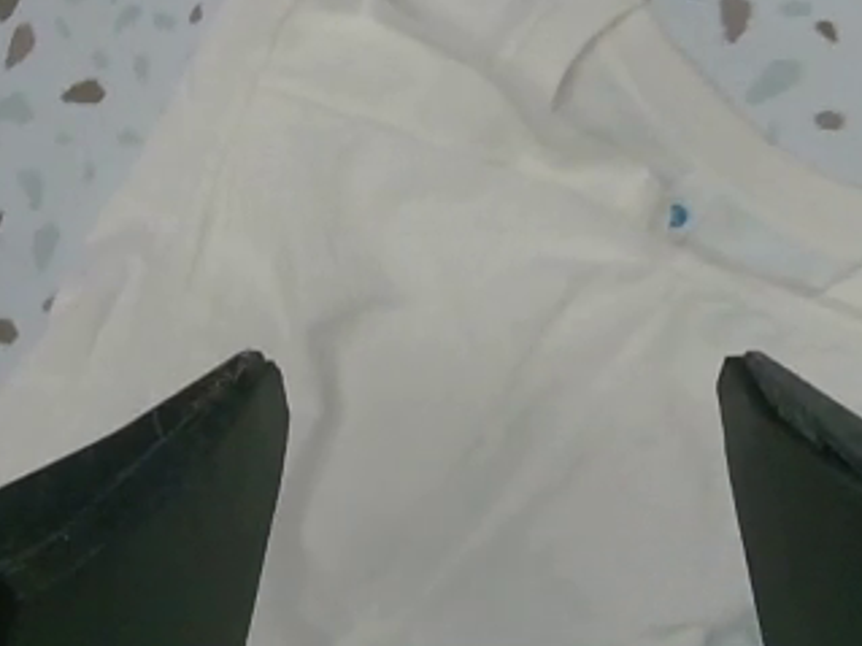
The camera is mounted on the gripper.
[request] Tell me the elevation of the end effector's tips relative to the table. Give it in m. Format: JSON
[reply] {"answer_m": 0.256}
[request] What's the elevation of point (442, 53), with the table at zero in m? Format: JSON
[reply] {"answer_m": 0.000}
